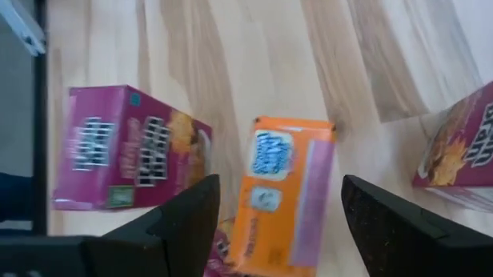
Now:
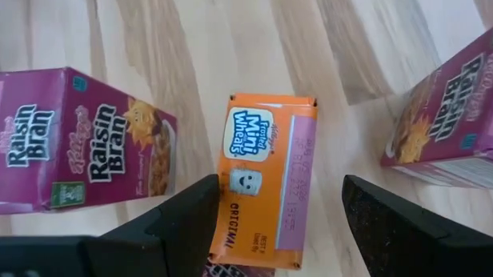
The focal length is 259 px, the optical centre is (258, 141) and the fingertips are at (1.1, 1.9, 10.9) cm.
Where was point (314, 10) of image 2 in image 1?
[350, 30]
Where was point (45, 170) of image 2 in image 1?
[104, 174]
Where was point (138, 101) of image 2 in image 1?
[180, 112]
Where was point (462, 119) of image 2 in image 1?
out of view
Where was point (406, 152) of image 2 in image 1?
[439, 174]
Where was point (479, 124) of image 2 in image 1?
out of view
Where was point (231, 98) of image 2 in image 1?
[256, 120]
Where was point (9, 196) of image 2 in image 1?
[73, 195]
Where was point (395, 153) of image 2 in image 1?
[428, 174]
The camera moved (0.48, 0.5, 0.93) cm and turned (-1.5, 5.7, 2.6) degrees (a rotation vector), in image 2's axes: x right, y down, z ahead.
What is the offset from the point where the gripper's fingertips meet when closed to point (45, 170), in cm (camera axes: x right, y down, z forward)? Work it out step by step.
Same point in image 1: (104, 174)
Lens distortion: small
Without the rotation = (104, 174) rotated by (1.5, -5.7, -2.6) degrees = (69, 177)
Shift in x = 69 - 45 = 24 px
Pixels from centre = 69 - 258 = -189 px
Depth = (focal length × move right - pixels from centre × move ahead) / shift = (259 × 0.48 - (-189) × 0.93) / 24 = (124.32 - (-175.77)) / 24 = 300.09 / 24 = 12.5 cm
Right of the camera = (x - centre x) × depth / focal length = (45 - 258) × 12.5 / 259 = -10.3 cm
Down from the camera = (y - centre y) × depth / focal length = (170 - 141) × 12.5 / 259 = 1.4 cm
Offset = (right, down, depth) - fingertips = (-10.3, 1.4, 12.5) - (1.1, 1.9, 10.9) = (-11.4, -0.5, 1.6) cm
Between the fingers? no
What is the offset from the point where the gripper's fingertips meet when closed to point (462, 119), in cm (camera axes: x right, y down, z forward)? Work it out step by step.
Same point in image 1: out of view, so can't triangulate
Depth ≈ 12.2 cm
Right of the camera ≈ 9.8 cm
Down from the camera ≈ -1.1 cm
Offset = (right, down, depth) - fingertips = (9.8, -1.1, 12.2) - (1.1, 1.9, 10.9) = (8.7, -3.0, 1.3) cm
Between the fingers? no
